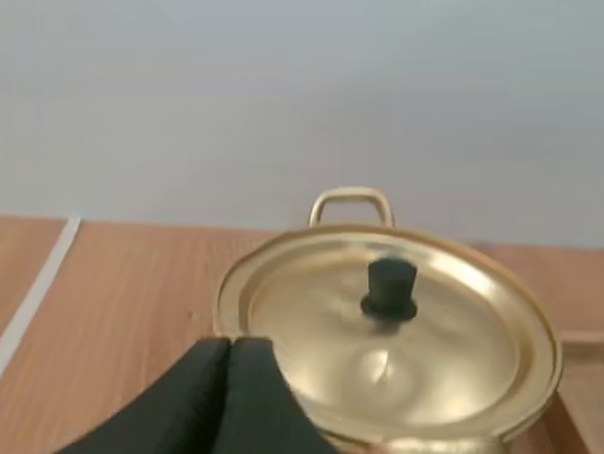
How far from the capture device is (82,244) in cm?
47.7

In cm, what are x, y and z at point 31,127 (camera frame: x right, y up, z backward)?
(-20.5, 7.5, -46.7)

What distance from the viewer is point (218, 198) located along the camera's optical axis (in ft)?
1.647

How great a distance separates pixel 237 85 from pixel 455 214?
0.206 m

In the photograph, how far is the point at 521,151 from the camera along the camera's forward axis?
1.598 ft

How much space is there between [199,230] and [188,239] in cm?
1.7

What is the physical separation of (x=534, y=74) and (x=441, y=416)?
0.297m

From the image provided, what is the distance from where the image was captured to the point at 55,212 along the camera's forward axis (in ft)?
1.656

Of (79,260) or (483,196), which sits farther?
(483,196)

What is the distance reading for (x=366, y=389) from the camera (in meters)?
0.267

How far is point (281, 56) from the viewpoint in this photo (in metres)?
0.444

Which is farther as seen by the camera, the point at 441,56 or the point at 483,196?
the point at 483,196

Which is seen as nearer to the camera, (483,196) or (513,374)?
(513,374)

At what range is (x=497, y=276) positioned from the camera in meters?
0.349

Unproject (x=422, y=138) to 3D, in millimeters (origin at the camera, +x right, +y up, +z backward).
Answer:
(92, 68, -480)

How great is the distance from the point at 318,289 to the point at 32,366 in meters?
0.175

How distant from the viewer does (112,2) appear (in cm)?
42.1
